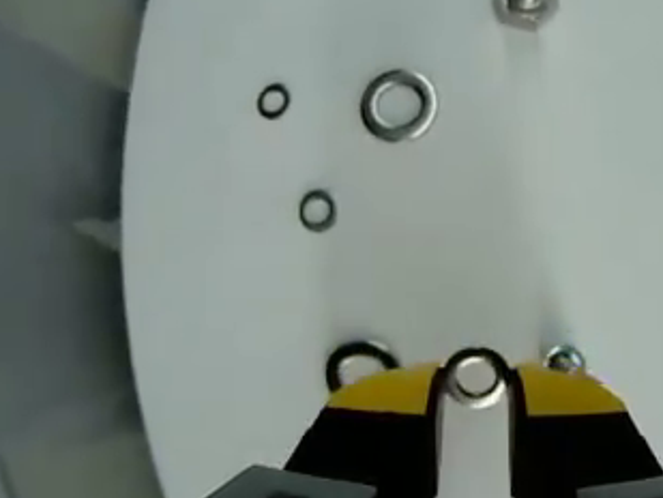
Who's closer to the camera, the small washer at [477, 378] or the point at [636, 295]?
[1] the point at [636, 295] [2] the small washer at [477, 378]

[2]

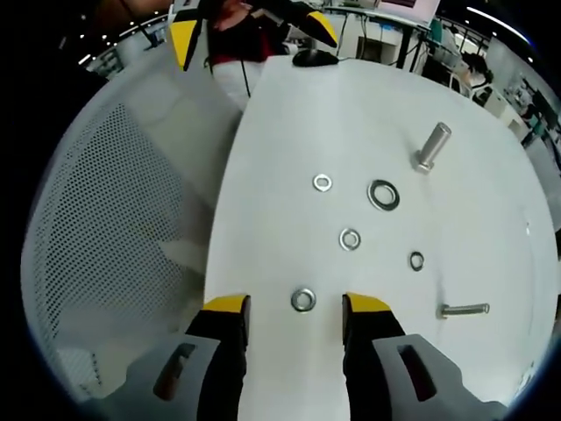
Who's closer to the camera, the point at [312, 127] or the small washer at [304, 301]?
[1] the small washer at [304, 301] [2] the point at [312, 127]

[1]

